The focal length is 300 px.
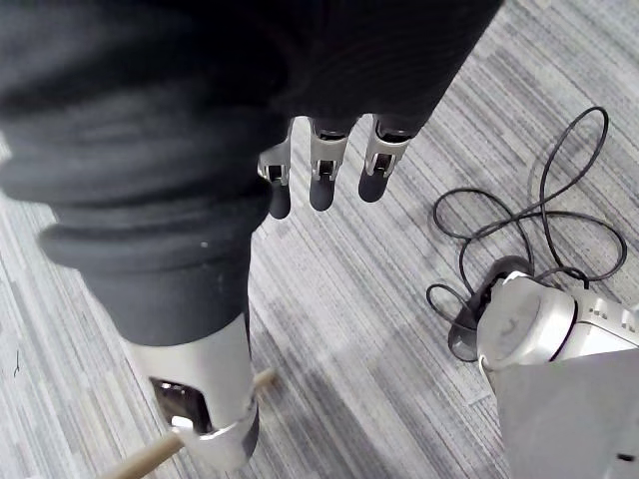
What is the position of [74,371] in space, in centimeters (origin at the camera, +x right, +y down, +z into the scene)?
(-68.1, 34.6, 85.3)

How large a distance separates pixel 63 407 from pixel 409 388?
968 millimetres

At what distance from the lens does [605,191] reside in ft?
1.627

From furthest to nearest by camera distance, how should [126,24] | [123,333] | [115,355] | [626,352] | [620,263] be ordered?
[115,355], [620,263], [626,352], [123,333], [126,24]

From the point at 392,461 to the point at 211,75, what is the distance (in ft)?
2.213

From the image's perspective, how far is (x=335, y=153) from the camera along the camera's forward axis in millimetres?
142

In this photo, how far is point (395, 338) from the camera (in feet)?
1.880

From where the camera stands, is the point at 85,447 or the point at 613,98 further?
the point at 85,447

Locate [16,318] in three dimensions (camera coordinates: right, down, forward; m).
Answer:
(-0.979, 0.225, 0.977)

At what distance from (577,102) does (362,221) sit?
424 mm

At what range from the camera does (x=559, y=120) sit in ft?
1.729

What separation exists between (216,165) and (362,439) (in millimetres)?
651

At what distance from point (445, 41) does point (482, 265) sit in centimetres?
56.7

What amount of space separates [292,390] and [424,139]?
1.892 ft

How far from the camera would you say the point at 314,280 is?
634 mm

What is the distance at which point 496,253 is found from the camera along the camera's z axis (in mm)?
538

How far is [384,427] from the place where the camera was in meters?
0.562

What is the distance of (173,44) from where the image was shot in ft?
0.129

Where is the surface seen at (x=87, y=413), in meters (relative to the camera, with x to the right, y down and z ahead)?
(-0.621, 0.449, 0.820)

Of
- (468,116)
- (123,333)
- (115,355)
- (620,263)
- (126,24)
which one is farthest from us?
(115,355)

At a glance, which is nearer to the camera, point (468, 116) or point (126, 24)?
point (126, 24)

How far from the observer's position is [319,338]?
61.8cm
